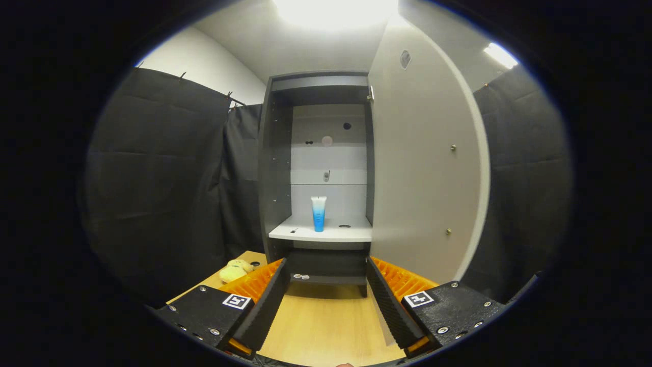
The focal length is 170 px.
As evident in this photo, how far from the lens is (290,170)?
727 mm

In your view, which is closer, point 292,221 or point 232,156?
point 292,221

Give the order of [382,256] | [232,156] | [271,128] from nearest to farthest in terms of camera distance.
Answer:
[382,256], [271,128], [232,156]

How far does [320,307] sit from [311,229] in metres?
0.33

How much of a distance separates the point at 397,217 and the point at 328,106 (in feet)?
2.24

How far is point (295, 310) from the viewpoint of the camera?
420mm

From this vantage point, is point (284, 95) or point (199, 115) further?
point (199, 115)

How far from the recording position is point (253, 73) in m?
1.72

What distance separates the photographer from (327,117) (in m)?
0.72

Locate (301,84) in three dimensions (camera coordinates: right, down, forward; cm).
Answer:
(-9.7, -41.8, 45.9)

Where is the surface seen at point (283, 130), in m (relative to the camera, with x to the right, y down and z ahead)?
(-0.188, -0.275, 0.616)

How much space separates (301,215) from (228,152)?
0.82 meters

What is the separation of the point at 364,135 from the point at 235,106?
128.0 cm

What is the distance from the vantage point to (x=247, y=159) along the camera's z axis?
107.2 centimetres

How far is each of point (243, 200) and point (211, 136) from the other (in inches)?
24.69

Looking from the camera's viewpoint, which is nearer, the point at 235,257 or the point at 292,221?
the point at 292,221

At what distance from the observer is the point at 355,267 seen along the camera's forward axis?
560mm

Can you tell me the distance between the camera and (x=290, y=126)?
2.282 feet

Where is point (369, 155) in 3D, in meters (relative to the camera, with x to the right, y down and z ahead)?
(0.163, -0.166, 0.673)

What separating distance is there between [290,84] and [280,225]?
581 mm

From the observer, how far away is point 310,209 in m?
0.74

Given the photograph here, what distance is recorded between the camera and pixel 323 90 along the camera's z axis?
50.9 cm

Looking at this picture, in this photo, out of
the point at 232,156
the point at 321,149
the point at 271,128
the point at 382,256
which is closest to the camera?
the point at 382,256
